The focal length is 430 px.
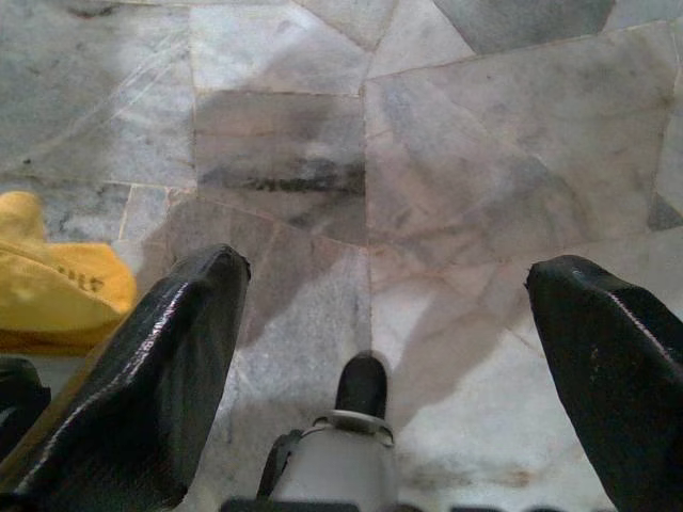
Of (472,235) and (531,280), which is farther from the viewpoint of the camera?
(472,235)

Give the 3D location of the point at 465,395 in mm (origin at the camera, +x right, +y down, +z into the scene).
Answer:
(179, 204, 624)

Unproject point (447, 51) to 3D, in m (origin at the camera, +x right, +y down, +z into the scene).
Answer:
(0.171, -0.326, 0.692)

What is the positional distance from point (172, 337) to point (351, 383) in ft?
1.858

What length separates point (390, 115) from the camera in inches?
26.93

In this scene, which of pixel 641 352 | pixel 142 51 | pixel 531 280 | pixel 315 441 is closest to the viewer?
pixel 641 352

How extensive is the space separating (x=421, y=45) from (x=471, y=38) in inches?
3.19

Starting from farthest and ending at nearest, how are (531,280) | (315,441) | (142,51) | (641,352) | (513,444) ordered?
1. (142,51)
2. (513,444)
3. (315,441)
4. (531,280)
5. (641,352)

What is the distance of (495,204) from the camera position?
65.9cm

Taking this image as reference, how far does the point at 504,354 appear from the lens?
629 millimetres

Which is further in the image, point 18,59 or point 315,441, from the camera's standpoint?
point 18,59

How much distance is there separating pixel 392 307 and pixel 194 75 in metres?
0.501

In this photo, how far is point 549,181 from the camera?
660 mm

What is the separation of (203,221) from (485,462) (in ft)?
1.806

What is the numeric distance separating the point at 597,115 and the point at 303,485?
699mm

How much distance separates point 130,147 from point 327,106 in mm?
328

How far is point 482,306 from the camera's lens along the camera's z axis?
25.15 inches

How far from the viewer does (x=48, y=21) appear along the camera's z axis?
29.48 inches

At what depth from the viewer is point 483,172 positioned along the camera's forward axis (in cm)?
66.6

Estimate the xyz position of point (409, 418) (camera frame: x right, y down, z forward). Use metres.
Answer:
(0.098, 0.238, 0.624)

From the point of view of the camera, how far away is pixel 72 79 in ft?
2.395

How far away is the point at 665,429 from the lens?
0.204 ft

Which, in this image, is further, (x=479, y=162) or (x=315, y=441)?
(x=479, y=162)
